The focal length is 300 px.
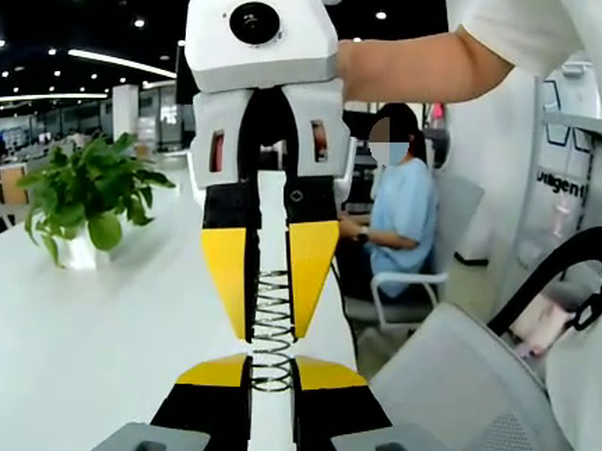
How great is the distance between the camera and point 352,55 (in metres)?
0.234

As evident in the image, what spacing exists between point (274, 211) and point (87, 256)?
630 mm

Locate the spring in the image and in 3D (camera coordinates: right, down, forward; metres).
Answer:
(273, 323), at (-0.011, 0.040, 0.117)

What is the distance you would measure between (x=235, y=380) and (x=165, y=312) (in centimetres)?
43.9

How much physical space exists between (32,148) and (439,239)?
682.3 cm

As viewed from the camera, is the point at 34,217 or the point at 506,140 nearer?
the point at 34,217

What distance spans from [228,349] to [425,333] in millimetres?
271

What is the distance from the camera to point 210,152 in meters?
0.136

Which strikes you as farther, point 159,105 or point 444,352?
point 159,105

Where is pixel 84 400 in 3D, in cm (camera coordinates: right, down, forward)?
(-26.7, 22.4, 25.2)

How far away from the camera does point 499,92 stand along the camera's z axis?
1.825m

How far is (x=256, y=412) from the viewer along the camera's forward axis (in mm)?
297

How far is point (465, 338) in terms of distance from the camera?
247 millimetres

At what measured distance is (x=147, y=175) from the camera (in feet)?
1.903

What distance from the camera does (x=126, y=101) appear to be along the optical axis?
4.943m

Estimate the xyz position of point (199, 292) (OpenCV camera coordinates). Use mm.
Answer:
(-191, 127, 527)

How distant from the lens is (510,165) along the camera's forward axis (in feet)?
6.067

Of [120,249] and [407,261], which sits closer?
[120,249]

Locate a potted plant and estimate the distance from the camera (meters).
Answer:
(90, 189), 0.468 meters
